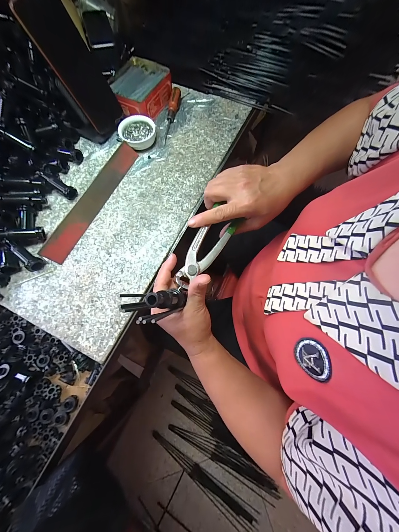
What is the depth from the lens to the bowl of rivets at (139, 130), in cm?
38.7
